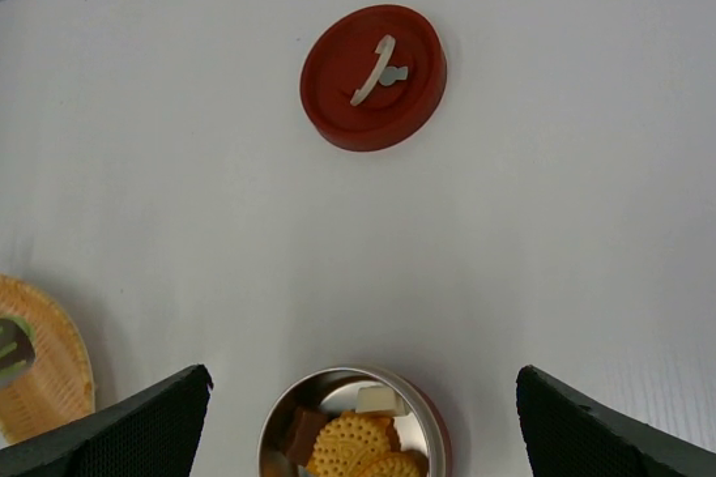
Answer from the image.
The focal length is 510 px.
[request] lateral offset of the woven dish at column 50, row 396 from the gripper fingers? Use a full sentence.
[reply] Lining my fingers up with the woven dish at column 50, row 396 takes a sideways move of 27.5 cm left.
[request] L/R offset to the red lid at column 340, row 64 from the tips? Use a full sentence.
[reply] Relative to the jaws, the side-to-side position of the red lid at column 340, row 64 is 1.9 cm left.
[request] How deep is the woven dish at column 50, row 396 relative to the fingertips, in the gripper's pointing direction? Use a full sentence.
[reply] To be level with the woven dish at column 50, row 396, the gripper must still advance 14.2 cm.
